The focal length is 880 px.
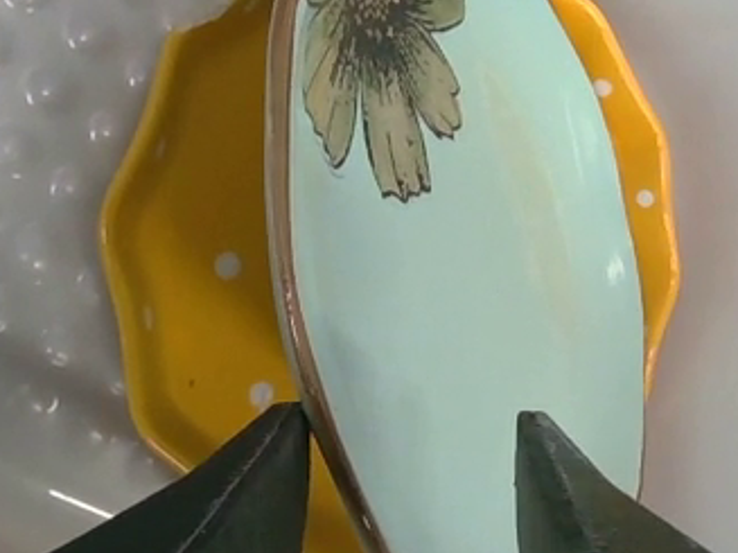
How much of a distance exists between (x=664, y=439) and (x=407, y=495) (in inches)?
6.47

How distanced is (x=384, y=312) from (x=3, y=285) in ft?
0.375

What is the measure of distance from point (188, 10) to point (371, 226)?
11.3 cm

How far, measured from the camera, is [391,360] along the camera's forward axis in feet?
0.537

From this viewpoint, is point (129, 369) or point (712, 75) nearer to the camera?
point (129, 369)

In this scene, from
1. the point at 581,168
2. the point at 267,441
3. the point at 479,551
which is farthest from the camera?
the point at 581,168

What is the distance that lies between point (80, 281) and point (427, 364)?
108 millimetres

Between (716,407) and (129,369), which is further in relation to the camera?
(716,407)

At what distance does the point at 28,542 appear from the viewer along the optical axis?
9.23 inches

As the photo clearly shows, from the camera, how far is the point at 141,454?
0.246 meters

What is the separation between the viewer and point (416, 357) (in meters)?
0.171

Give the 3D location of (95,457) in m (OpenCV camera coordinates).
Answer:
(-0.072, 0.048, 0.241)

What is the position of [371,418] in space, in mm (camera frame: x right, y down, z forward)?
(1, 25, 155)

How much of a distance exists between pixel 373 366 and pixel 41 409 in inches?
4.57

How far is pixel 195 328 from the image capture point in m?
0.241

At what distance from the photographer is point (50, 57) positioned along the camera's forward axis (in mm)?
231

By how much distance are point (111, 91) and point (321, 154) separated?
11.0 centimetres

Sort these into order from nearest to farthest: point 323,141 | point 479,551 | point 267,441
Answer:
point 267,441 < point 323,141 < point 479,551

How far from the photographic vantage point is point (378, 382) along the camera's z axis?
0.520 feet

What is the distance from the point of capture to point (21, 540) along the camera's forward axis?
23.4 centimetres

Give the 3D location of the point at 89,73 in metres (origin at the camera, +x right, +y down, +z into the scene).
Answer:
(-0.072, -0.053, 0.236)

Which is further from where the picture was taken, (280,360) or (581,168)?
(280,360)

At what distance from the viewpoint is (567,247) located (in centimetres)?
22.8
